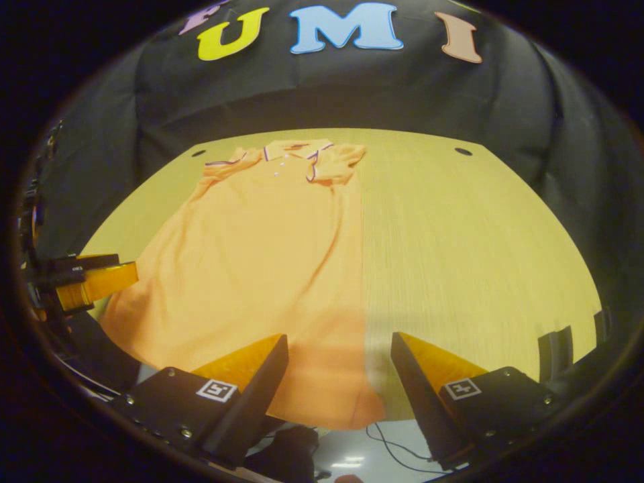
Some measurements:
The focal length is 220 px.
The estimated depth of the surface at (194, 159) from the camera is 54 centimeters.
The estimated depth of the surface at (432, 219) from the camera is 27 centimeters.
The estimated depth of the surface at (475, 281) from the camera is 19 centimeters.
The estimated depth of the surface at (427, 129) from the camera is 56 centimeters.
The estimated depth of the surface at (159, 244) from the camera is 26 centimeters.
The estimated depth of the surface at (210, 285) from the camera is 22 centimeters.
